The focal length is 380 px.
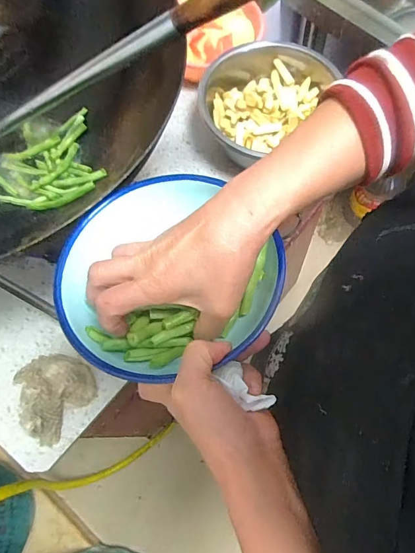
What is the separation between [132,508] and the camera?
1111 mm

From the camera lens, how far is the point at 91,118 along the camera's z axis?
1.844ft

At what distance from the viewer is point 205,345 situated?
258mm

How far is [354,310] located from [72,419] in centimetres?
44.9

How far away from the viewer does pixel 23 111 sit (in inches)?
19.21

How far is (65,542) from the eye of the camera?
42.02 inches

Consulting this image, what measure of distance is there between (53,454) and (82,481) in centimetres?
66.8

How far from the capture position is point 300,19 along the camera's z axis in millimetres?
811

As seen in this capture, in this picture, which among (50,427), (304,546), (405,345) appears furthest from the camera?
(50,427)

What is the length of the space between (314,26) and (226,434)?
0.886 meters

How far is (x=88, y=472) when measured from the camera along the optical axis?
1.158 m

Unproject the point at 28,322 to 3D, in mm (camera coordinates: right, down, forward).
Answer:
(-256, 73, 602)

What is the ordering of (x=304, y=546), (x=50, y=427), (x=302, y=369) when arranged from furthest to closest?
(x=50, y=427), (x=302, y=369), (x=304, y=546)

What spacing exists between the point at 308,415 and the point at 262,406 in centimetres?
3.8

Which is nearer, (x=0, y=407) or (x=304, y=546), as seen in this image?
(x=304, y=546)

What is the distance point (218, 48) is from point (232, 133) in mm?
168

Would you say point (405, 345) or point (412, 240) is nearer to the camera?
point (405, 345)

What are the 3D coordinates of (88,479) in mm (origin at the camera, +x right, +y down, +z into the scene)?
(-321, 584, 1101)

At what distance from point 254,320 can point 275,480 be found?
12.5 centimetres

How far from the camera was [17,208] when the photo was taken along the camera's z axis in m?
0.517

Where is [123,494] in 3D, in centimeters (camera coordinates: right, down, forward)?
(-23.4, 65.0, 112.6)

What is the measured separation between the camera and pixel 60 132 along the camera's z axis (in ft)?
1.806

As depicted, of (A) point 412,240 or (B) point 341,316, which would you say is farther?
(B) point 341,316
